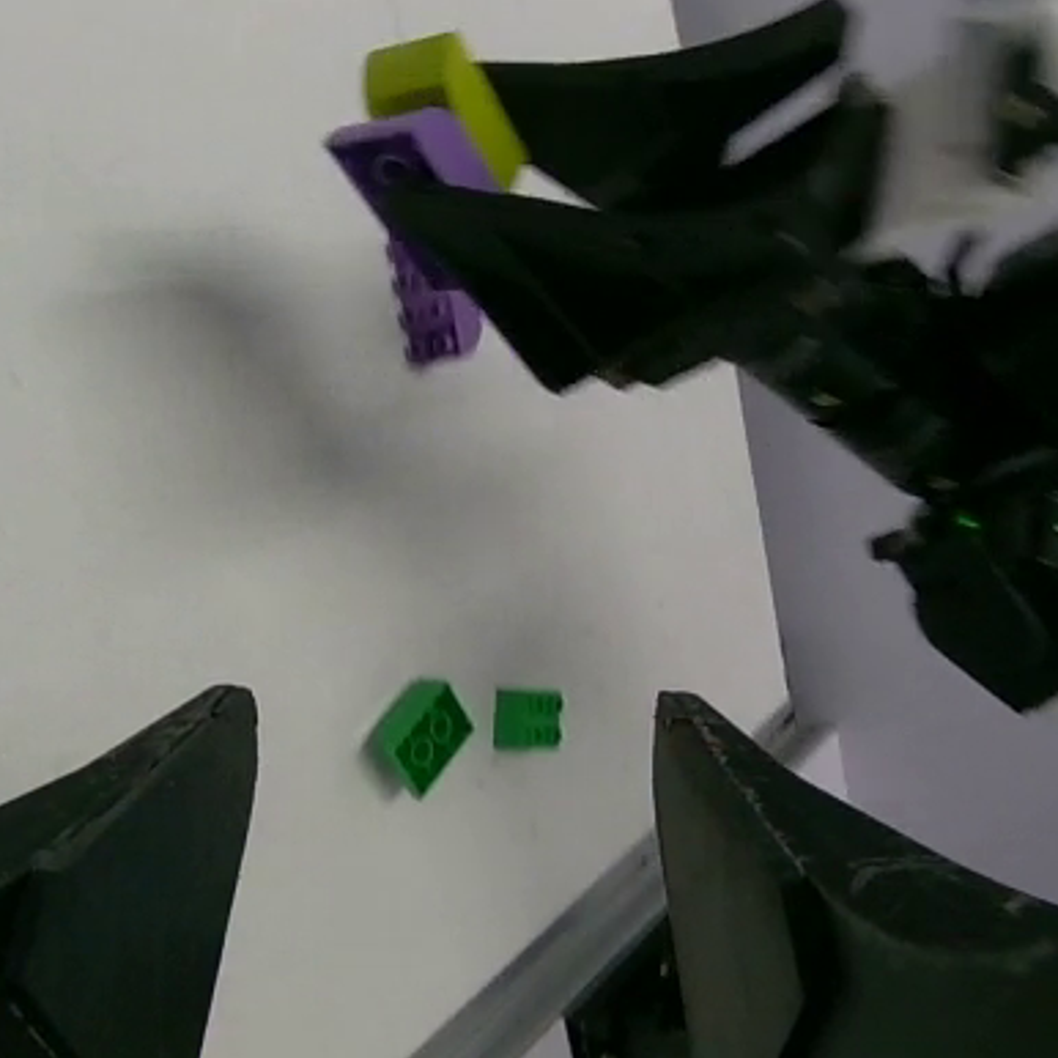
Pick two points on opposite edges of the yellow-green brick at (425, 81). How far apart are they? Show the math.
Physical size: about 4.5 cm
Endpoints: (370, 52), (511, 127)
Size in the image = sqrt((511 - 370)^2 + (127 - 52)^2) = 160 px
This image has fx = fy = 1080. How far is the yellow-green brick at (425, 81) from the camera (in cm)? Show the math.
Distance = focal length * physical size / size in the image = 1080 * 4.5 / 160 = 30.4 cm
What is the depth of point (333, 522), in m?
0.478
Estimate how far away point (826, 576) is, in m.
0.827
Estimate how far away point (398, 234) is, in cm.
31.9
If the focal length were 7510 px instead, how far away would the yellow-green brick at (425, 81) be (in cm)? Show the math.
Distance = focal length * physical size / size in the image = 7510 * 4.5 / 160 = 211.2 cm
